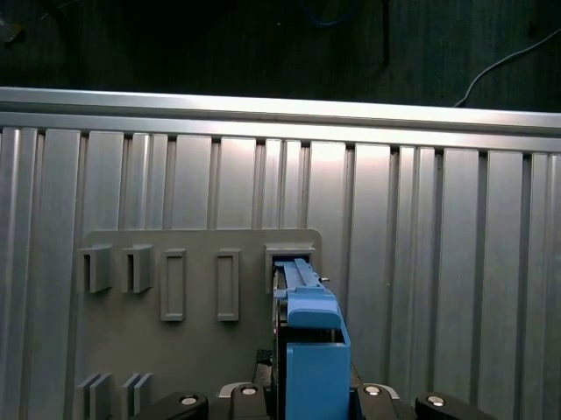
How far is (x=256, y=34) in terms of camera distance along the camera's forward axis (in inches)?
45.73

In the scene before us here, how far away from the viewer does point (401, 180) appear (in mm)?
308

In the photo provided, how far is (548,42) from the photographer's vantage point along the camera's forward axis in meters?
1.149

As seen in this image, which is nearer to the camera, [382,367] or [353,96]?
[382,367]

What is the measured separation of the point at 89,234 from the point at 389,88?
1.086 meters

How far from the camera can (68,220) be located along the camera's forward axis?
30.8 cm

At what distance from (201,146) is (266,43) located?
995 mm

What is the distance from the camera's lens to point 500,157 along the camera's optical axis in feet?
1.006

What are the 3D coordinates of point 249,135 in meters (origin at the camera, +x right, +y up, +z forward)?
(-0.028, 0.071, 0.309)

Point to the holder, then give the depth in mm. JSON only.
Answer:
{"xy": [202, 351], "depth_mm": 298}

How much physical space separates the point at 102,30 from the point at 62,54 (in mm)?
159

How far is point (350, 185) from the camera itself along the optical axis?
311 millimetres

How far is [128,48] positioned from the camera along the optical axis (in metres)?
1.167

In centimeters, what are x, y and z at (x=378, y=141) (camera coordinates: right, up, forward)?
(8.7, 6.5, 30.8)

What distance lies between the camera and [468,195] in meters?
0.307

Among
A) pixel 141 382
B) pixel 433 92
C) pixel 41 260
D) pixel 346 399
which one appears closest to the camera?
pixel 346 399

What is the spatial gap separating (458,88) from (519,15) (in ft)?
1.075

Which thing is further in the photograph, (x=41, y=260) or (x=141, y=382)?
(x=41, y=260)
